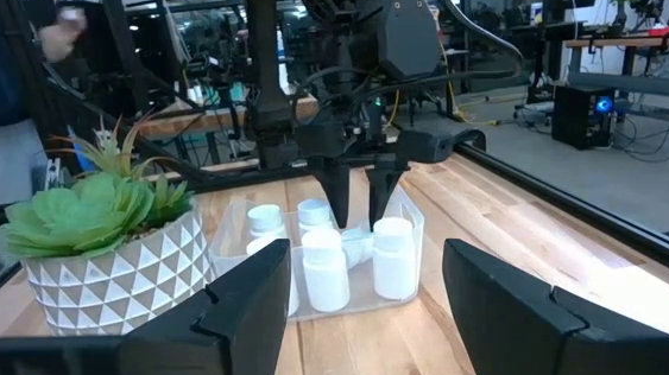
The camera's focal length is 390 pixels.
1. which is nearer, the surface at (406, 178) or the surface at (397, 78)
The surface at (397, 78).
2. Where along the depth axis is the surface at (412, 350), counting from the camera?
314 millimetres.
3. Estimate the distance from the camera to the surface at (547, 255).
418 millimetres.
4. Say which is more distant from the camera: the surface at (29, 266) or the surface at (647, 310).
The surface at (647, 310).
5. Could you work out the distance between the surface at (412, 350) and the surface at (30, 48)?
716 millimetres.
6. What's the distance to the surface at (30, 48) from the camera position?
614 millimetres.
